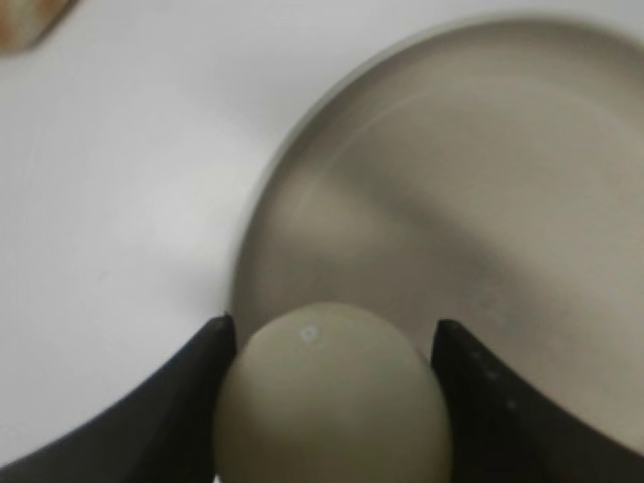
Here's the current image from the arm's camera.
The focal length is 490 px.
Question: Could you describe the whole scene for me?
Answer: A smooth, pale yellowish-green rounded object sits between two dark gripper fingers at the bottom of the view. Behind it, a round greyish-beige dish rests on a pale, whitish surface and runs off the right side. A bit of something orange-brown shows in the top left corner, and the whole image is rather blurry.

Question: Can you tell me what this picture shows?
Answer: A blurry close-up shows dark gripper fingers around a smooth, rounded, pale yellowish-green object, with a round greyish-beige dish on a white surface behind it.

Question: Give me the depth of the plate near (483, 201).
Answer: 19.9 centimetres

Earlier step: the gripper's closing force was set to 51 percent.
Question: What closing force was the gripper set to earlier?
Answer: 51 percent

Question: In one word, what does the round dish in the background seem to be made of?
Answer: Ceramic

